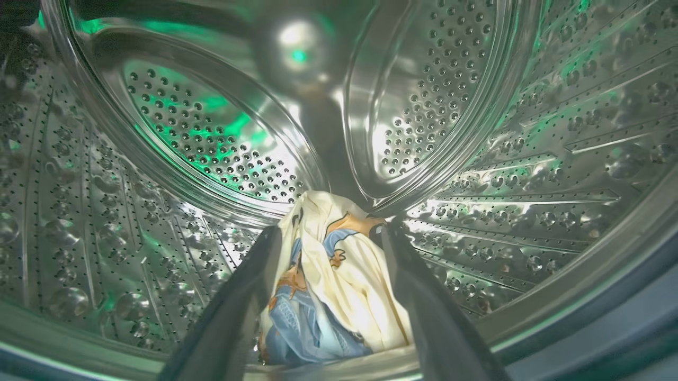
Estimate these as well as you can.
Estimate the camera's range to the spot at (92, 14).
8.9 inches
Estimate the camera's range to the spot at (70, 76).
9.8 inches
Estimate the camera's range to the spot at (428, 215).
13.0 inches
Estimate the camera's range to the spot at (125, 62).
10.3 inches
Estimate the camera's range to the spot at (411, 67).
11.5 inches
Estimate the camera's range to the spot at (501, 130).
11.2 inches
